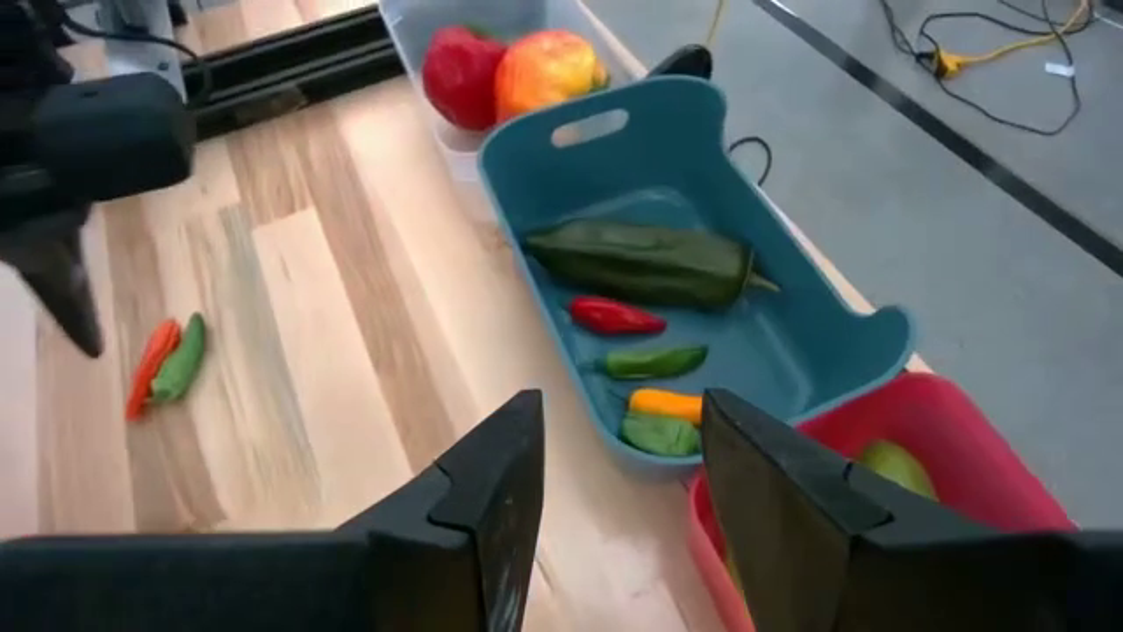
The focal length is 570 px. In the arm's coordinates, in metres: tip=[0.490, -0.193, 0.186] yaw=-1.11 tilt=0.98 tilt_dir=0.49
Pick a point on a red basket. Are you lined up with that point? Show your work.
Red basket: pixel (948, 460)
Going straight down, the gripper lands at: (607, 593)
Gap right in the picture ≈ 0.148 m
Gap up in the picture ≈ 0.045 m
Picture right, in the arm's axes = (cos(yaw), sin(yaw)) = (cos(-1.11), sin(-1.11)) = (0.445, -0.896)
Picture up, in the arm's axes = (-sin(yaw), cos(yaw)) = (0.896, 0.445)
Move = gap right * picture right + gap up * picture up = 0.148 * (0.445, -0.896) + 0.045 * (0.896, 0.445) = (0.106, -0.113) m
Goal = tip + move = (0.490, -0.193) + (0.106, -0.113) = (0.596, -0.306) m
Distance to move = sqrt(0.106^2 + (-0.113)^2) = 0.155 m
Lined up (within 0.02 m)? 0.155 >= 0.02, so no
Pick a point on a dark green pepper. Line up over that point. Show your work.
Dark green pepper: pixel (641, 262)
Going straight down, the gripper lands at: (607, 593)
Gap right in the picture ≈ 0.024 m
Gap up in the picture ≈ 0.160 m
Picture right, in the arm's axes = (cos(yaw), sin(yaw)) = (cos(-1.11), sin(-1.11)) = (0.445, -0.896)
Picture up, in the arm's axes = (-sin(yaw), cos(yaw)) = (0.896, 0.445)
Move = gap right * picture right + gap up * picture up = 0.024 * (0.445, -0.896) + 0.160 * (0.896, 0.445) = (0.154, 0.050) m
Goal = tip + move = (0.490, -0.193) + (0.154, 0.050) = (0.644, -0.143) m
Distance to move = sqrt(0.154^2 + 0.050^2) = 0.162 m
Lined up already (within 0.02 m)? 0.162 >= 0.02, so no
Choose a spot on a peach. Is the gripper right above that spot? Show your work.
Peach: pixel (548, 72)
Going straight down, the gripper lands at: (607, 593)
Gap right in the picture ≈ -0.028 m
Gap up in the picture ≈ 0.261 m
Picture right, in the arm's axes = (cos(yaw), sin(yaw)) = (cos(-1.11), sin(-1.11)) = (0.445, -0.896)
Picture up, in the arm's axes = (-sin(yaw), cos(yaw)) = (0.896, 0.445)
Move = gap right * picture right + gap up * picture up = -0.028 * (0.445, -0.896) + 0.261 * (0.896, 0.445) = (0.221, 0.141) m
Goal = tip + move = (0.490, -0.193) + (0.221, 0.141) = (0.711, -0.052) m
Distance to move = sqrt(0.221^2 + 0.141^2) = 0.262 m
Lined up (within 0.02 m)? 0.262 >= 0.02, so no
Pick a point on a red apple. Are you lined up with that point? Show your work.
Red apple: pixel (460, 76)
Going straight down, the gripper lands at: (607, 593)
Gap right in the picture ≈ -0.086 m
Gap up in the picture ≈ 0.288 m
Picture right, in the arm's axes = (cos(yaw), sin(yaw)) = (cos(-1.11), sin(-1.11)) = (0.445, -0.896)
Picture up, in the arm's axes = (-sin(yaw), cos(yaw)) = (0.896, 0.445)
Move = gap right * picture right + gap up * picture up = -0.086 * (0.445, -0.896) + 0.288 * (0.896, 0.445) = (0.220, 0.205) m
Goal = tip + move = (0.490, -0.193) + (0.220, 0.205) = (0.710, 0.012) m
Distance to move = sqrt(0.220^2 + 0.205^2) = 0.301 m
Lined up (within 0.02 m)? 0.301 >= 0.02, so no
